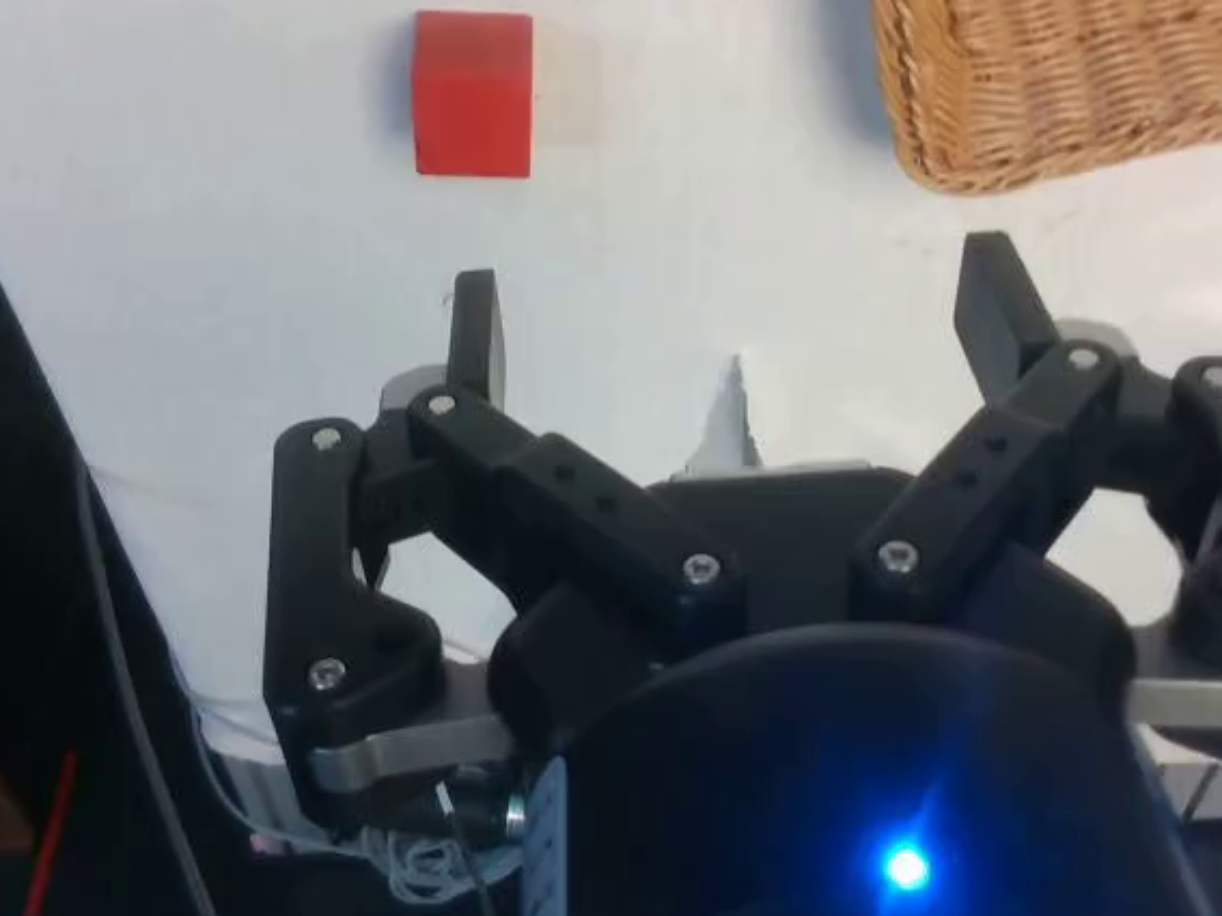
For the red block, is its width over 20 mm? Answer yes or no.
Yes.
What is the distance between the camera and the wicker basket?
Approx. 555 mm.
